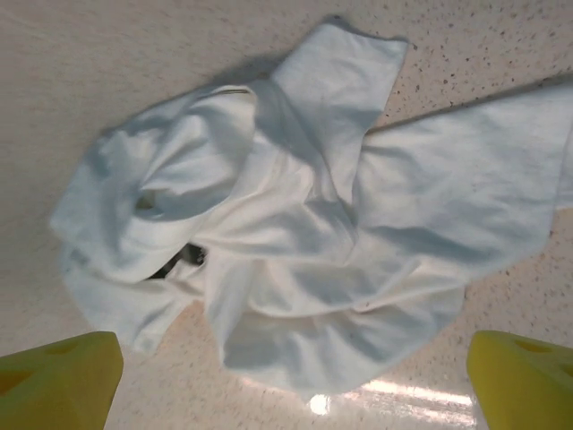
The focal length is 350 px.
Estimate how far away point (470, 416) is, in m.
0.275
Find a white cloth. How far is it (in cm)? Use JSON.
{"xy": [346, 239], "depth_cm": 29.8}
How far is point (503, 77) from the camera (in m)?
0.253
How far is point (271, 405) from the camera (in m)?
0.337
